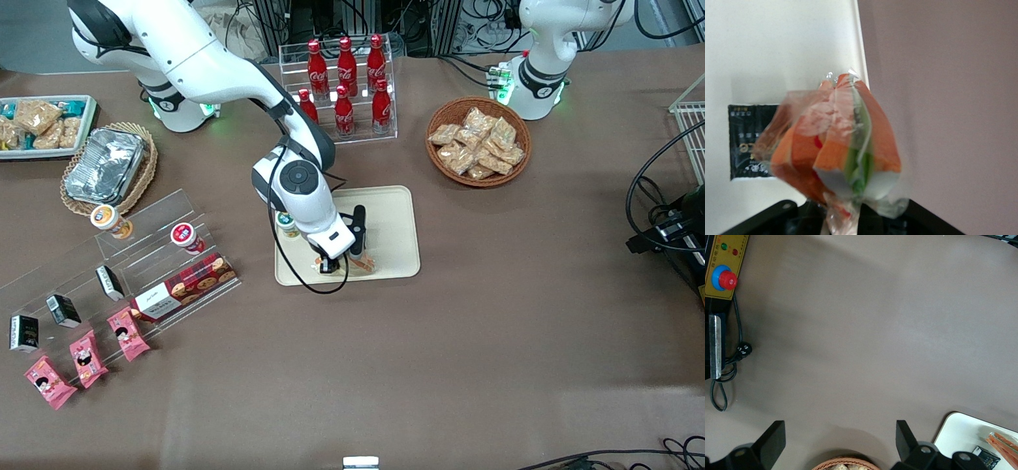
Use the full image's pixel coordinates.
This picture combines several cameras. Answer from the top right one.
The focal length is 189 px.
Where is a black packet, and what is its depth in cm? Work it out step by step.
Position in the image: (746, 142)
Edges: (752, 105), (752, 178)
Apparent size = 178 - 105 = 73 px
Physical size ≈ 6.7 cm
Distance = focal length × physical size / apparent size = 189 × 6.7 / 73 = 17.3 cm
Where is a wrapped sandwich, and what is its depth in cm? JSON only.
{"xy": [836, 147], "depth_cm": 10.0}
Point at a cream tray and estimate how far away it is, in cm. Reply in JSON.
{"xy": [779, 49], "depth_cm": 20.2}
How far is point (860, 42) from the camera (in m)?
0.214
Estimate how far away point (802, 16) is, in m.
0.205
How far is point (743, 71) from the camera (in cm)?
19.8
